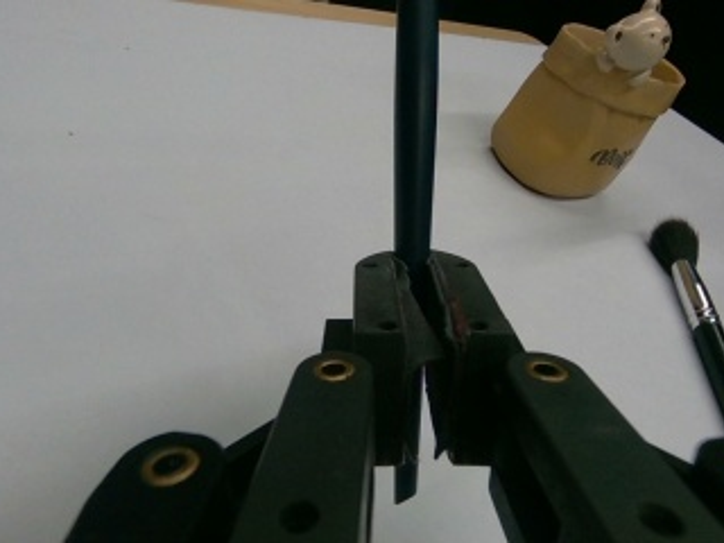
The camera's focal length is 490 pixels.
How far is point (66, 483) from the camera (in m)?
0.115
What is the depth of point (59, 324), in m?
0.142
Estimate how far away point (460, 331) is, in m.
0.080
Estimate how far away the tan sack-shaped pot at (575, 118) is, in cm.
27.8
